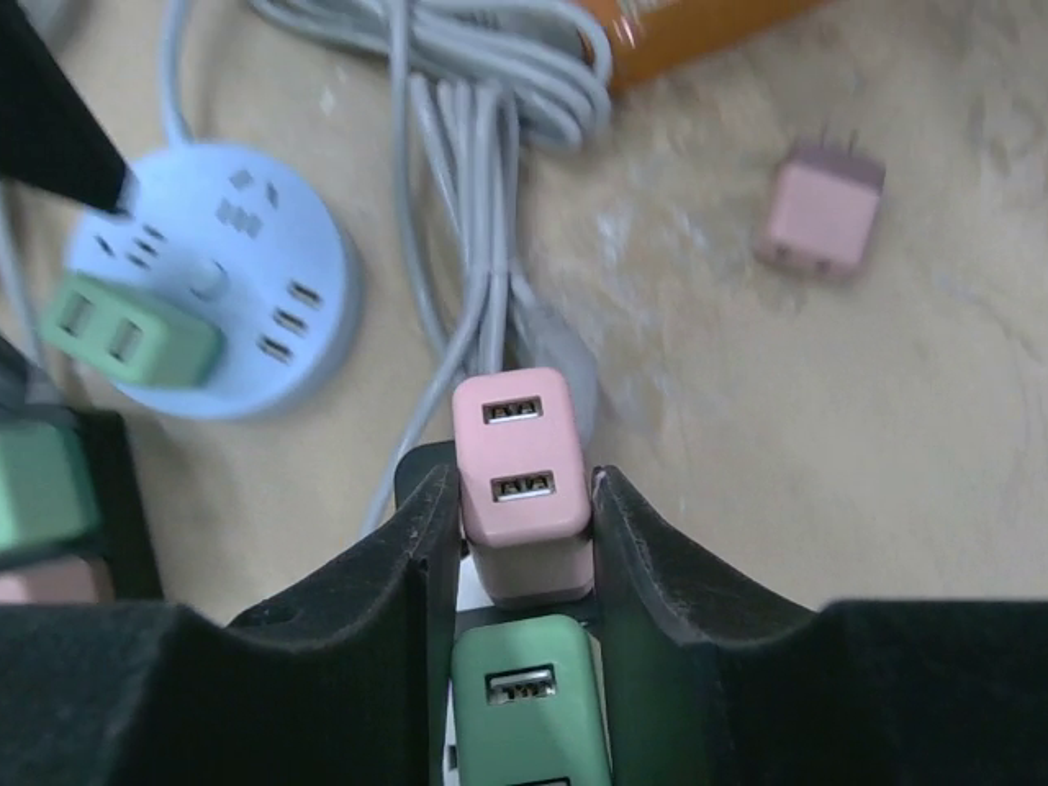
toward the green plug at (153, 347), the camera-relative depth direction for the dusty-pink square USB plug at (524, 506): farther
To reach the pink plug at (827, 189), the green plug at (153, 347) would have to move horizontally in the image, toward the right.
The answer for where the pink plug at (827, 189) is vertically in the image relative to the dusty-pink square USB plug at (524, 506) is up.
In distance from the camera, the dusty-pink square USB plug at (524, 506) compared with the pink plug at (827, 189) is closer.
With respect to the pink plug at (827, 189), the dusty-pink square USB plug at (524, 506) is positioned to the left in the frame.
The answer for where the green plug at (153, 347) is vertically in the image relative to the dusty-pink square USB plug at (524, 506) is up.
